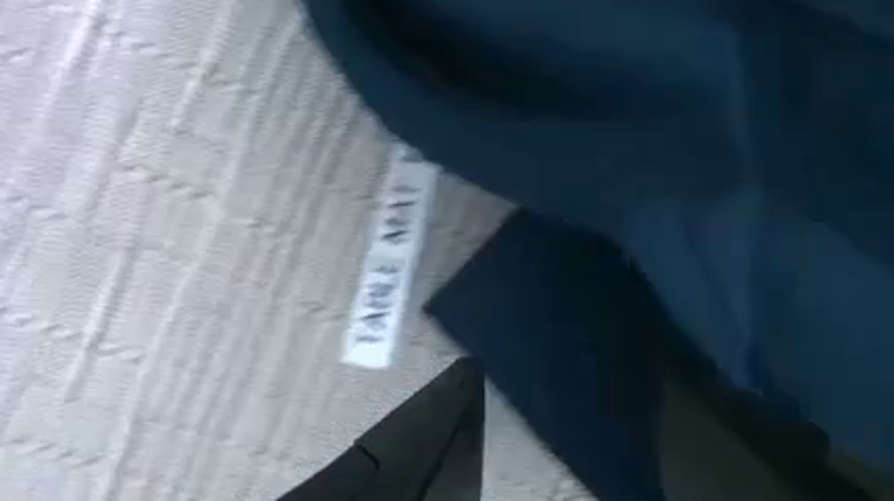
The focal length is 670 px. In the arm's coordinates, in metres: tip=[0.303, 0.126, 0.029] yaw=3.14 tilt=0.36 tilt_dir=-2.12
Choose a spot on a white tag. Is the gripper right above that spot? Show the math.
White tag: at (410, 173)
Going straight down, the gripper lands at: (517, 345)
Gap right in the picture ≈ -0.023 m
Gap up in the picture ≈ 0.036 m
Picture right, in the arm's axes = (cos(yaw), sin(yaw)) = (cos(3.14), sin(3.14)) = (-1.000, 0.002)
Picture up, in the arm's axes = (-sin(yaw), cos(yaw)) = (-0.002, -1.000)
Move = gap right * picture right + gap up * picture up = -0.023 * (-1.000, 0.002) + 0.036 * (-0.002, -1.000) = (0.023, -0.036) m
New position = tip + move = (0.303, 0.126) + (0.023, -0.036) = (0.326, 0.090) m
Length of the move = sqrt(0.023^2 + (-0.036)^2) = 0.043 m
Lined up (within 0.02 m)? 0.043 >= 0.02, so no
